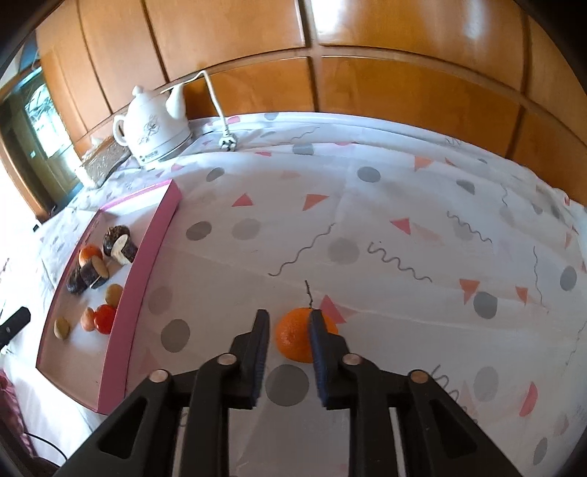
Input: camera to the patterned cloth at column 404, row 235 distance pls
(in cm) Answer in JSON.
Output: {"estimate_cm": 20.3}
Input: What's the depth of the tray at column 121, row 319 in this frame? (in cm) Answer in JSON.
Output: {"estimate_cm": 15.4}
Input: Camera distance of the stem at column 310, row 296? (in cm) Answer in JSON.
Output: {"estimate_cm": 17.9}
